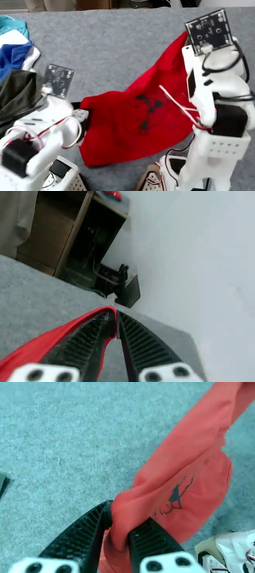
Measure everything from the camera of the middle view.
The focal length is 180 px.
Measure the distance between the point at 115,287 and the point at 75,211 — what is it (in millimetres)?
766

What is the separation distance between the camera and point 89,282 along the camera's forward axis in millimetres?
1578

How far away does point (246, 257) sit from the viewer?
59.8 centimetres

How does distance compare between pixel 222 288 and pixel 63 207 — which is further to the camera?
pixel 63 207

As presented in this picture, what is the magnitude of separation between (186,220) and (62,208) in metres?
0.742

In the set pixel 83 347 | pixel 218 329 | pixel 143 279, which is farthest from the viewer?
pixel 143 279

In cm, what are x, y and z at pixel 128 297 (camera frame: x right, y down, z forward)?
(2.7, 10.9, 146.4)

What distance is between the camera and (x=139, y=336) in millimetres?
101

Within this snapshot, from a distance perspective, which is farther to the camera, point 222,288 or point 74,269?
point 74,269

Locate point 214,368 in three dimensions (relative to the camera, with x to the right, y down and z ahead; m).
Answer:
(0.278, 0.264, 0.565)

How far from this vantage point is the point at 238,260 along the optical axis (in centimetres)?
62.6

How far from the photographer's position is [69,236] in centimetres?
107.7

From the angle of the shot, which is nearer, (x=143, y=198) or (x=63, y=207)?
(x=63, y=207)

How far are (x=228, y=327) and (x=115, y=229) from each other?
46.26 inches

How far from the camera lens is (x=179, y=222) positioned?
1.113 metres

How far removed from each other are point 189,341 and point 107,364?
0.333 m

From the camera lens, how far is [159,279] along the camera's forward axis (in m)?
1.111

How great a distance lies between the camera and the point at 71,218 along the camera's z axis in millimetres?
1044

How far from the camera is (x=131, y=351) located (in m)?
0.092

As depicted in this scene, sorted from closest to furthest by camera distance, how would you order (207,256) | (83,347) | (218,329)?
(83,347) → (218,329) → (207,256)

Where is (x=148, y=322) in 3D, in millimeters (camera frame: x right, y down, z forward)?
(77, 126, 598)

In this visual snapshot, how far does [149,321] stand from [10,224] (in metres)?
0.640

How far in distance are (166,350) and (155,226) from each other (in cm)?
143.8
